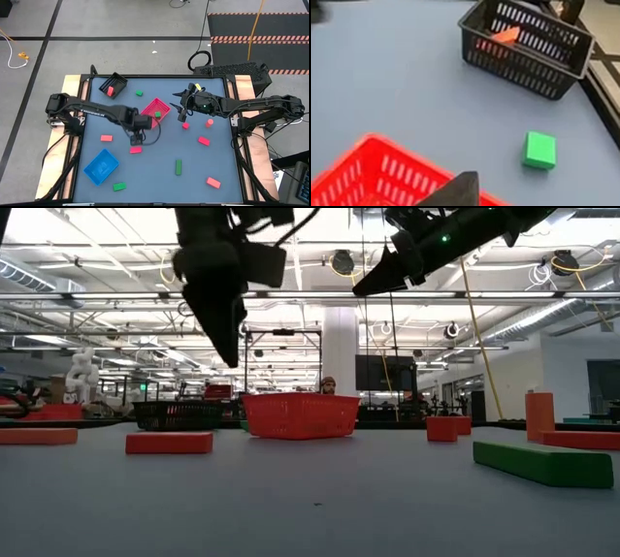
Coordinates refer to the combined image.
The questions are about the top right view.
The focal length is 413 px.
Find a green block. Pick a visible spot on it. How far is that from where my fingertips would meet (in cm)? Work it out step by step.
Where the fingertips would meet: at (558, 187), depth ≈ 10.9 cm
Green block: at (540, 150), depth ≈ 39.8 cm
Forward = object depth - fingertip depth = 39.8 - 10.9 = 28.9 cm
Right of the fingertips ≈ 1.1 cm
Down from the fingertips ≈ 1.4 cm
Distance = sqrt(forward^2 + right^2 + down^2) = sqrt(28.9^2 + 1.1^2 + 1.4^2) = 29.0 cm
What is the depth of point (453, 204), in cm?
8.2
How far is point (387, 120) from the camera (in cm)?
39.5
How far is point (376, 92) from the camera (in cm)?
41.6
